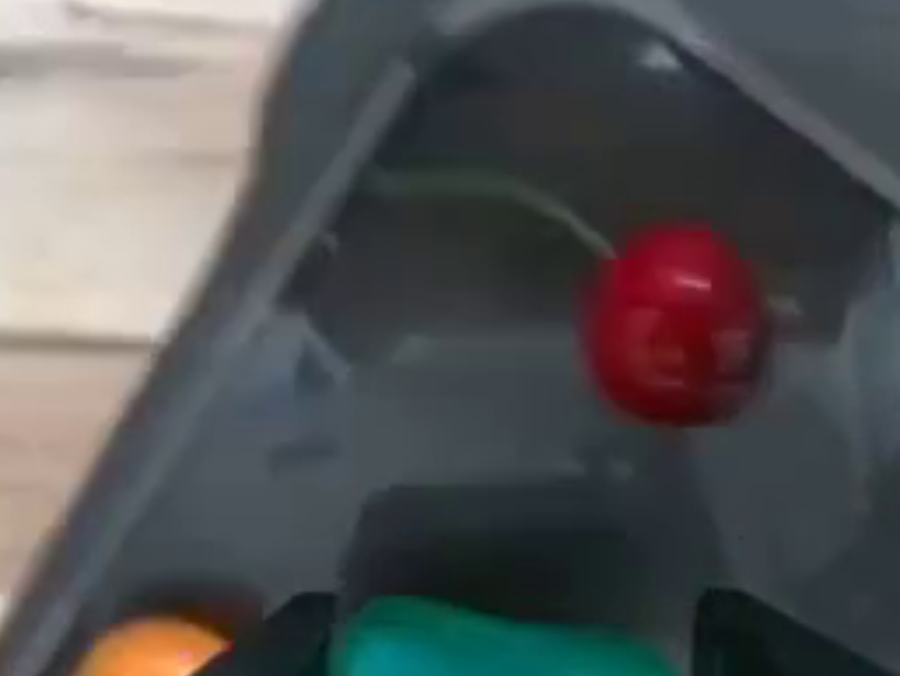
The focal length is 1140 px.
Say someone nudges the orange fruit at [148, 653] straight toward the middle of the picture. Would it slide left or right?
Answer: right
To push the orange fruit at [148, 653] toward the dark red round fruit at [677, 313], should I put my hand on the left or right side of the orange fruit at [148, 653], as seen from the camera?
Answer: left
